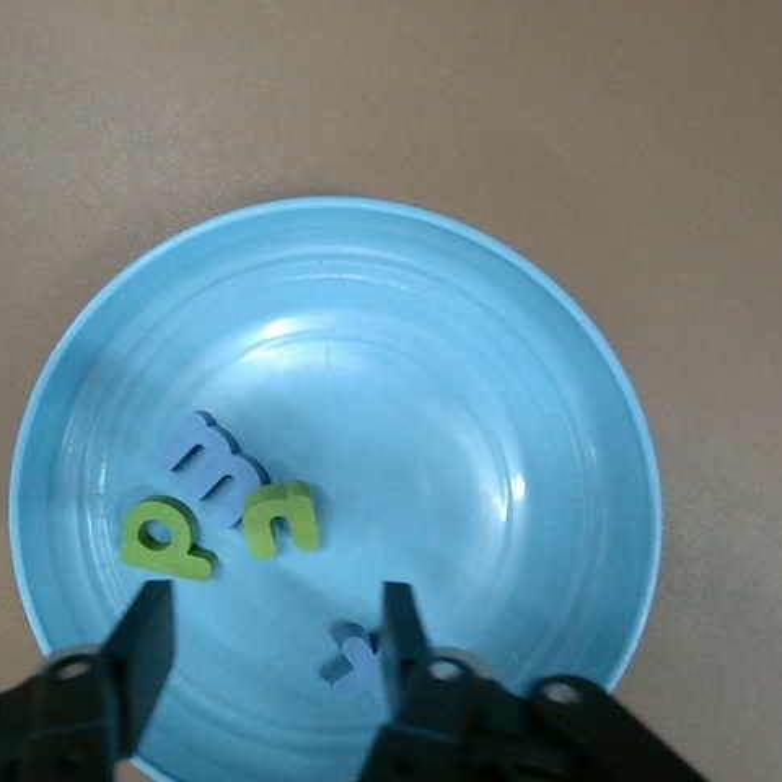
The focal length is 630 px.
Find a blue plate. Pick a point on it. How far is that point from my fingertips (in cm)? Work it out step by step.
Where the fingertips would meet: at (275, 636), depth ≈ 16.4 cm
Blue plate: at (473, 408), depth ≈ 20.6 cm
Forward = object depth - fingertip depth = 20.6 - 16.4 = 4.2 cm
Right of the fingertips ≈ 6.2 cm
Down from the fingertips ≈ -5.9 cm
Distance = √(forward² + right² + down²) = √(4.2² + 6.2² + (-5.9)²) = 9.5 cm
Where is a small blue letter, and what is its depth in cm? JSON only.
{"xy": [351, 662], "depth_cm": 21.4}
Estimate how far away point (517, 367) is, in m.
0.20
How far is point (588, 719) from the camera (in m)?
0.10
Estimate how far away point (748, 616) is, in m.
0.21
